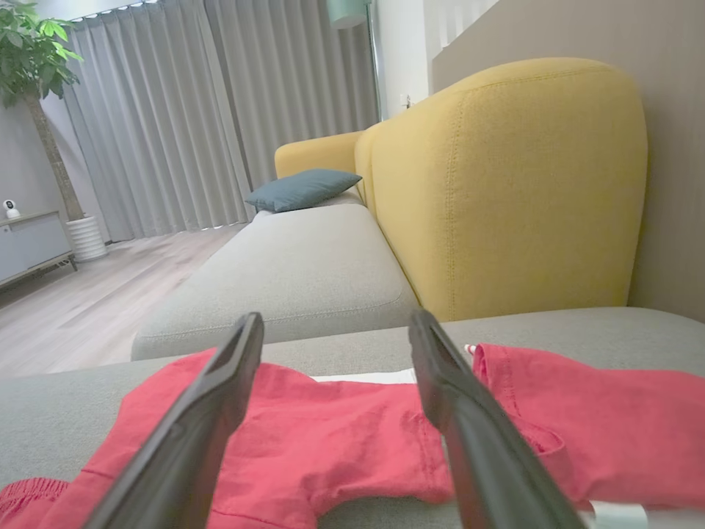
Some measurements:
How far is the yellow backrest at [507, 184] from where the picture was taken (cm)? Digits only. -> 52
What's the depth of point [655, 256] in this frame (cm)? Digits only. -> 56
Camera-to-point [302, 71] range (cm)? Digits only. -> 349
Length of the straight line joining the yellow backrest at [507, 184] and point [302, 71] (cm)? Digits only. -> 348
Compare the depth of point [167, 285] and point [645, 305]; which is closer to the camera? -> point [645, 305]
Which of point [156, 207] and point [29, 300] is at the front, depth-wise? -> point [29, 300]
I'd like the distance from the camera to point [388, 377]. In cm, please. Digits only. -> 34
